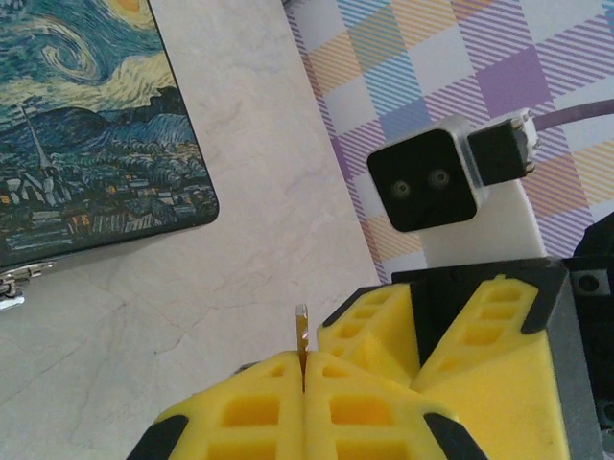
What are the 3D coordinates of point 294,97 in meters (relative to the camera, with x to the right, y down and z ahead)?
(-0.012, -0.216, 0.606)

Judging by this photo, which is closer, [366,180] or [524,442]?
[524,442]

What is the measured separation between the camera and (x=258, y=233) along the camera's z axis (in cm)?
42.7

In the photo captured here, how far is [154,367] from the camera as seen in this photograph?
27.7cm

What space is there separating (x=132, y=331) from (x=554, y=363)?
0.851 ft

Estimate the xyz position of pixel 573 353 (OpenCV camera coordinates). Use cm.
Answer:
(7.6, 3.4, 10.4)

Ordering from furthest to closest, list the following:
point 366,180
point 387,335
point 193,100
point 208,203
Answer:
point 366,180 > point 193,100 > point 208,203 > point 387,335

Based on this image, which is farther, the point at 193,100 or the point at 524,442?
the point at 193,100

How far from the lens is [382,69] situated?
0.691 metres

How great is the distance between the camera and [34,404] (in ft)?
0.689

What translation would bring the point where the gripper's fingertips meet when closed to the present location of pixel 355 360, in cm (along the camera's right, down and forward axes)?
(1.6, 0.5, 2.5)

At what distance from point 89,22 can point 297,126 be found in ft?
1.296

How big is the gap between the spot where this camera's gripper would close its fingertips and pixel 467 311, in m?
0.057

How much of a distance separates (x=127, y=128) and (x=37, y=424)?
173mm

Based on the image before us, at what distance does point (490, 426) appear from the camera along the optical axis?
8.8cm

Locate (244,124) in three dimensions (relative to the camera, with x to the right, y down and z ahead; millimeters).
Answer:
(-71, -133, 465)

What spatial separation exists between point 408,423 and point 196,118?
38.6 centimetres

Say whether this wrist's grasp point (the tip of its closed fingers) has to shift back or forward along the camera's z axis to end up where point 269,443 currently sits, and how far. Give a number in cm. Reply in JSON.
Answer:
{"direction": "back", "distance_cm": 3.6}

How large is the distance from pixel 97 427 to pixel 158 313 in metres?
0.085

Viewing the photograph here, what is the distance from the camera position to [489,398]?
0.090 metres

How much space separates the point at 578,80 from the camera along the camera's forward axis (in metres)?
0.563

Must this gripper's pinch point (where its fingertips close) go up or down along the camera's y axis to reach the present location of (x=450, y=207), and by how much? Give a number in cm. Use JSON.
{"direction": "up", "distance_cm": 4.5}

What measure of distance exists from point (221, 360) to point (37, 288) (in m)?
0.158

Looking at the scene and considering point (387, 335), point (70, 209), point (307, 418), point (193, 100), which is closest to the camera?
point (307, 418)

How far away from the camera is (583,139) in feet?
1.878

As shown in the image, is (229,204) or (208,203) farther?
(229,204)

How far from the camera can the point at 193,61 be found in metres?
0.415
